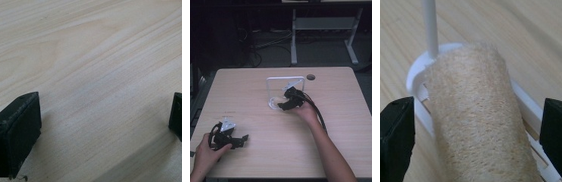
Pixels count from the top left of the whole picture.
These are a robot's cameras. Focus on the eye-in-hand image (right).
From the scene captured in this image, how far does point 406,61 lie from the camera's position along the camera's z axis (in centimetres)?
17.3

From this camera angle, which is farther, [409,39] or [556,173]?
[409,39]

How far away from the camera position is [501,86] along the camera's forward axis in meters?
0.115

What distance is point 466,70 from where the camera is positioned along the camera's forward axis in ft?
0.381

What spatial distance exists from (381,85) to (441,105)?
70mm

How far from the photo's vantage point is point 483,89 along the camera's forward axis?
4.40 inches

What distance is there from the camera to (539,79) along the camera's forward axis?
6.94 inches

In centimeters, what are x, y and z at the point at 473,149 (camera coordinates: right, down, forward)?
(0.1, 2.7, 10.0)

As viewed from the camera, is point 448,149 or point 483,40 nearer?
point 448,149

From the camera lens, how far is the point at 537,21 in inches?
8.14

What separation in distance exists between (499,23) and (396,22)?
0.092 m

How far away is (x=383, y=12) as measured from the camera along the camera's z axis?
0.642 feet

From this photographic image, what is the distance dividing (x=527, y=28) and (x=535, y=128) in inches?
3.77

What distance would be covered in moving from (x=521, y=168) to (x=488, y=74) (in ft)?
0.159

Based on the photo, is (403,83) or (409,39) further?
(409,39)

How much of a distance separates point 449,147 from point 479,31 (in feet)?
0.398

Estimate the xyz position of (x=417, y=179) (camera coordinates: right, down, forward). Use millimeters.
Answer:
(-33, 55, 132)

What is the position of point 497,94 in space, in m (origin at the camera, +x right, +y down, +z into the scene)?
(0.013, 0.002, 0.112)

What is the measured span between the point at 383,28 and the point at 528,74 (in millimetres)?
128

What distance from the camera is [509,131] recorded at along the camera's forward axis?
104 mm

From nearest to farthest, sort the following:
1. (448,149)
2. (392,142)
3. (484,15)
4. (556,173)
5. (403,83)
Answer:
(392,142) → (448,149) → (556,173) → (403,83) → (484,15)

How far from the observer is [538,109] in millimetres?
147

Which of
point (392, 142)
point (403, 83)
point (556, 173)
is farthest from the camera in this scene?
point (403, 83)
